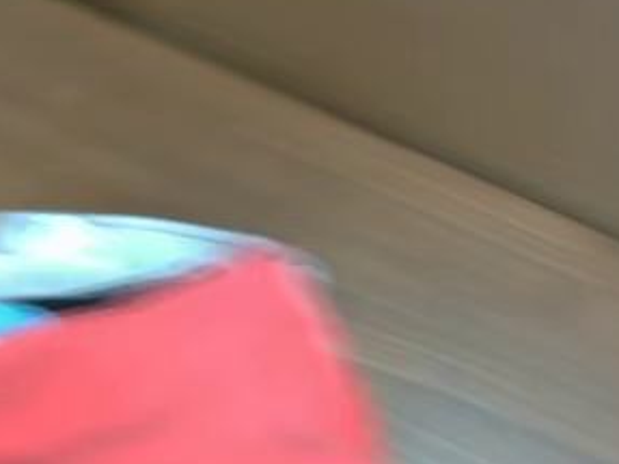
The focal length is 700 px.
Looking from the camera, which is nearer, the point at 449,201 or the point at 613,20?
the point at 613,20

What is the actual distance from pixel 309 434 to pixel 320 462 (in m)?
0.013

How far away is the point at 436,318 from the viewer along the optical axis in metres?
0.489

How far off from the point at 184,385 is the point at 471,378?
0.243 metres

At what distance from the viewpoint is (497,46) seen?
44.1cm

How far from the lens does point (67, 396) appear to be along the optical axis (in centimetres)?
28.3

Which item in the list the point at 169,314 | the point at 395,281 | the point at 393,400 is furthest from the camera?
the point at 395,281

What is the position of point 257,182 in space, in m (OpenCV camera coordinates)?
(-0.039, -0.035, 0.509)

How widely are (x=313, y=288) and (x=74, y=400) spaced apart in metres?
0.225

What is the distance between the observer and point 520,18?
1.376ft

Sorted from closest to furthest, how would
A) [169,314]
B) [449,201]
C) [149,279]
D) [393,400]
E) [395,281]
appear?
[169,314] → [149,279] → [393,400] → [395,281] → [449,201]

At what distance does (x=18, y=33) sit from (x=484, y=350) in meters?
0.416

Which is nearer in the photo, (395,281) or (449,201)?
(395,281)

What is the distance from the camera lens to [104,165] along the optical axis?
1.608 feet

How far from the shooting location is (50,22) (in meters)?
0.536

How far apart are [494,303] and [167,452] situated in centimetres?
29.6

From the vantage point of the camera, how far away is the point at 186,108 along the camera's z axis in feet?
1.723

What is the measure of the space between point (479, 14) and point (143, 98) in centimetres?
24.5

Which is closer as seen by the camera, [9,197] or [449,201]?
[9,197]

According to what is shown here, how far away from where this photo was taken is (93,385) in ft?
0.940

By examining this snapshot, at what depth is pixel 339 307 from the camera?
0.478 m

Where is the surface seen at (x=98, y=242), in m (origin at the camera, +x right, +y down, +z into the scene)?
(-0.119, 0.006, 0.385)

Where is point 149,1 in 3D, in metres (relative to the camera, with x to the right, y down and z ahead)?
(-0.121, -0.174, 0.526)
